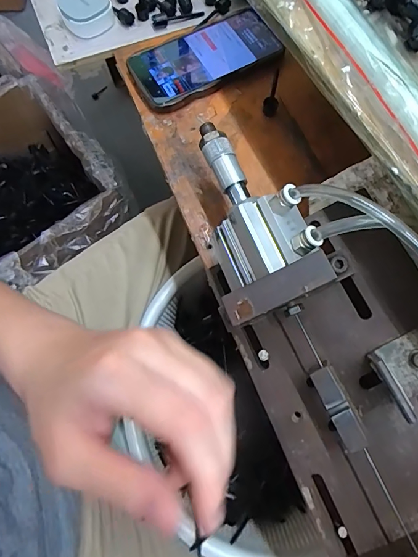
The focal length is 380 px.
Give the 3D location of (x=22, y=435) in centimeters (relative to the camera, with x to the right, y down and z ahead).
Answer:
(-15.7, 12.6, 37.0)

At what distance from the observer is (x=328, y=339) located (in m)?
0.29

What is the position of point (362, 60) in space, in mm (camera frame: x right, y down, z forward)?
(98, -138, 213)

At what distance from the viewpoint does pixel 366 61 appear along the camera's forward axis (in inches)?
8.30

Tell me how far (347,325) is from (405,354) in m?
0.04

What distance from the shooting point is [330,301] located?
0.971 feet

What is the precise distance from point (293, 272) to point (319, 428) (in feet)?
0.41

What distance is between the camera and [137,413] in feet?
0.57

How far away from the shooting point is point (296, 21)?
23.6 centimetres

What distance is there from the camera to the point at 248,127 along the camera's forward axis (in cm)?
36.8

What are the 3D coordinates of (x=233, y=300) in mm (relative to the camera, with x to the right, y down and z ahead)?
(16, 11, 244)

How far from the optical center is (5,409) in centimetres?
38.1

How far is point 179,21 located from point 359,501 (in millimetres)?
478

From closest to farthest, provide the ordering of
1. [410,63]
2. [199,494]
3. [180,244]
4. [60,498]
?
[199,494]
[410,63]
[60,498]
[180,244]

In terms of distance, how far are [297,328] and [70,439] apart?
17.3cm

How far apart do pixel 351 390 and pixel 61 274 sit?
0.37 meters

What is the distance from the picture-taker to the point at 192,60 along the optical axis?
0.37 meters

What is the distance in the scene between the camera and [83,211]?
0.63 m

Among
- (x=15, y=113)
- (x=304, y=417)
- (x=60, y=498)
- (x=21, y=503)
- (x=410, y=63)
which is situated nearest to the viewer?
(x=410, y=63)

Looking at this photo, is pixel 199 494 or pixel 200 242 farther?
pixel 200 242

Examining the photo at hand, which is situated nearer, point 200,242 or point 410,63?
point 410,63

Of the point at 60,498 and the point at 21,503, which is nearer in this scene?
the point at 21,503

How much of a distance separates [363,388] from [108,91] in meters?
1.20
